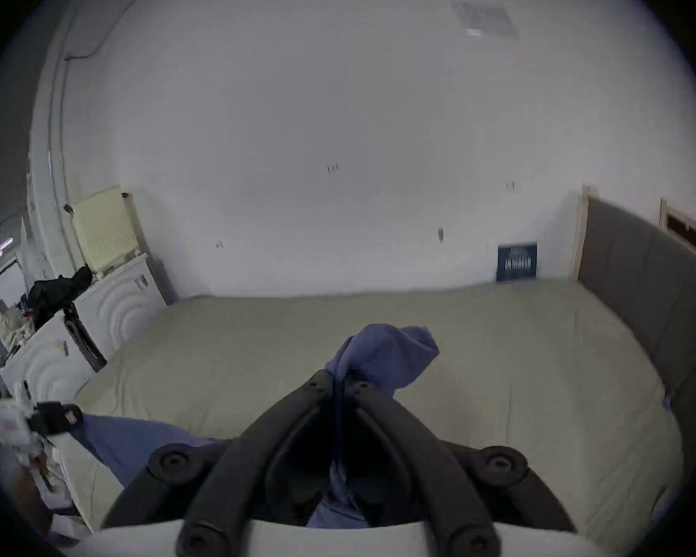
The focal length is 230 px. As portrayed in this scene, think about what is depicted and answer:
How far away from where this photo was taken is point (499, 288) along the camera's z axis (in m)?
0.698

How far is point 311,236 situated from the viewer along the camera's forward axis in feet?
2.854

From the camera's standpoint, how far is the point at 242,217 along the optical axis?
899 mm

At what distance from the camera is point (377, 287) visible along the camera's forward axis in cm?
91.0

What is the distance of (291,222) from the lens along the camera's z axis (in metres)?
0.862

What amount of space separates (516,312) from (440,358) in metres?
0.302

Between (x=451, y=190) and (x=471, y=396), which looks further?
(x=451, y=190)

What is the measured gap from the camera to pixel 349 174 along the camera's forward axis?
733mm

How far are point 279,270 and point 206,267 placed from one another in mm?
482

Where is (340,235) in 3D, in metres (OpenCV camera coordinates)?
(-0.027, -0.162, 0.843)

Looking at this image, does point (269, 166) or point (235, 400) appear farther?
point (269, 166)

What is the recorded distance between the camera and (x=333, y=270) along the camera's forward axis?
0.920 meters

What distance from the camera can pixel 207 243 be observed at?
3.313 ft

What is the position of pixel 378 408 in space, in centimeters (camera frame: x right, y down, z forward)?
(1.2, 4.9, 7.8)

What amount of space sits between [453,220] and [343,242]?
410 millimetres

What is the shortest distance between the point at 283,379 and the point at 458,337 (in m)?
0.478

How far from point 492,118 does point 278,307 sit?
42.03 inches

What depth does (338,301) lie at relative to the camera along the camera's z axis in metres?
0.858

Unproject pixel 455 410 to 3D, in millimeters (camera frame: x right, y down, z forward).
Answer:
(216, 265, 377)

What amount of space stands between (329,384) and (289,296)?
91.1 cm

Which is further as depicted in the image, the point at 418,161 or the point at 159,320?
the point at 159,320

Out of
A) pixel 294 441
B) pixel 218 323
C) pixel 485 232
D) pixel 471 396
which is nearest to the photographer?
pixel 294 441

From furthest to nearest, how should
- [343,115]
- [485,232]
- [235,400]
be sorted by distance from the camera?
[485,232], [343,115], [235,400]
